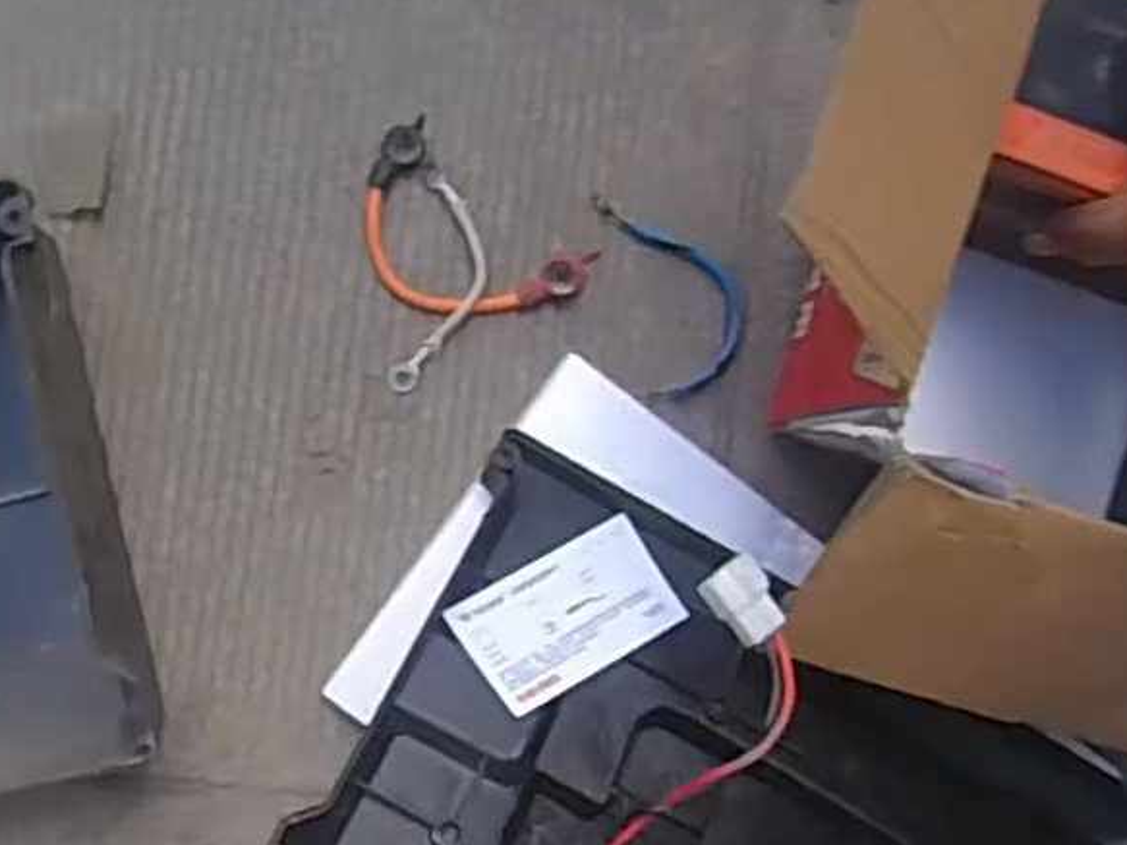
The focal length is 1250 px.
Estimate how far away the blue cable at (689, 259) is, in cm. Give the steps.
Edges: (604, 198), (667, 401)
Actual span ≈ 9.1 cm
Span in pixels = √((667 - 604)² + (401 - 198)²) = 213 px
Distance = focal length · actual span / span in pixels = 1250 · 9.1 / 213 = 53.4 cm
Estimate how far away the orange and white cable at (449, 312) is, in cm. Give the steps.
Edges: (387, 377), (595, 258)
Actual span ≈ 10.0 cm
Span in pixels = √((595 - 387)² + (377 - 258)²) = 240 px
Distance = focal length · actual span / span in pixels = 1250 · 10.0 / 240 = 52.1 cm
